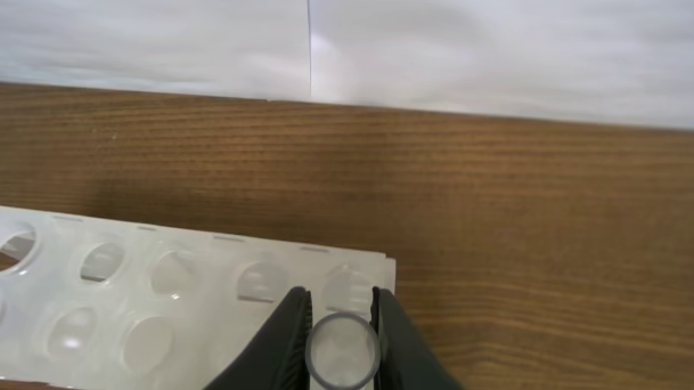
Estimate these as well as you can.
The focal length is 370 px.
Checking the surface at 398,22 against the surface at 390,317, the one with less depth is the surface at 390,317.
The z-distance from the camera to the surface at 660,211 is 25.5 centimetres.
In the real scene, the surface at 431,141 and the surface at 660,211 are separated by 16.2 centimetres, point to point.
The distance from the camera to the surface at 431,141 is 27.8 centimetres.
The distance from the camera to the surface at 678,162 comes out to 27.8 centimetres.
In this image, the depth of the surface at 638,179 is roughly 26.8 centimetres.
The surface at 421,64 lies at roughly 25.7 centimetres from the camera.
